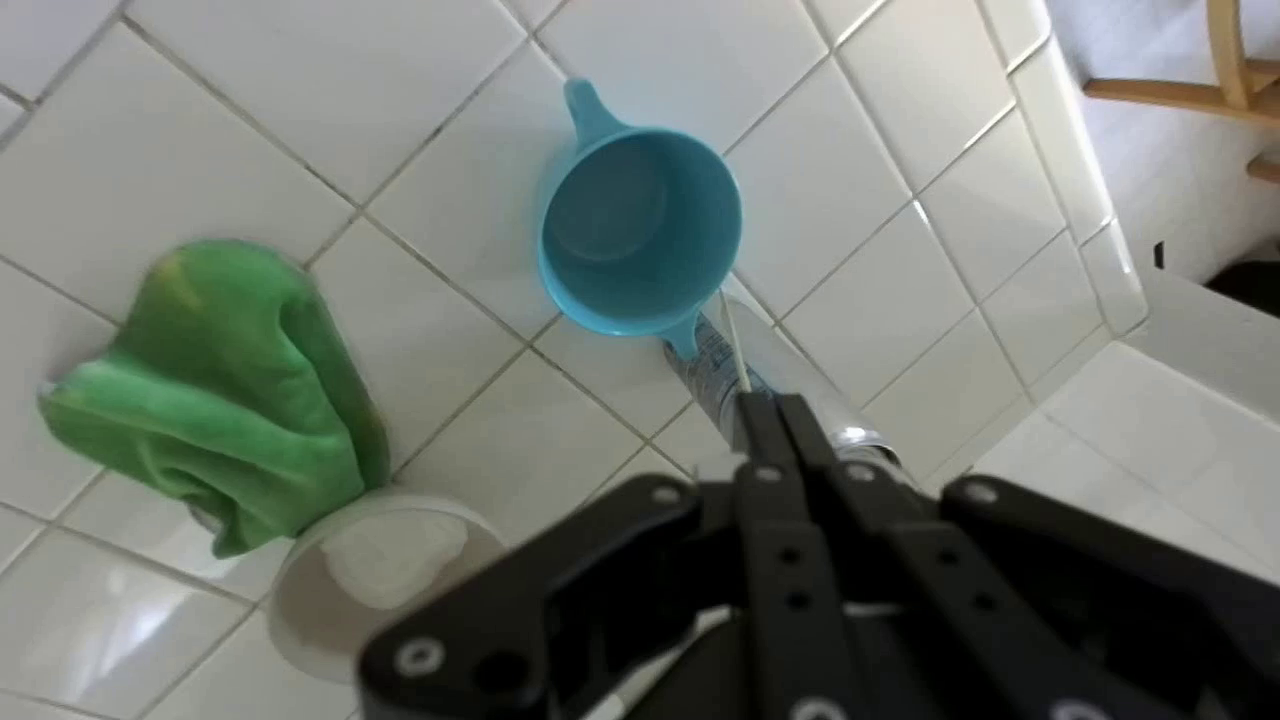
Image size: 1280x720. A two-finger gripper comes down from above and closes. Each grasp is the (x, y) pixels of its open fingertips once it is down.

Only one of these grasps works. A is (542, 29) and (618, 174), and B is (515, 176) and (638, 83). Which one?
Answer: A

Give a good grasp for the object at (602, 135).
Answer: [[571, 54], [586, 165]]

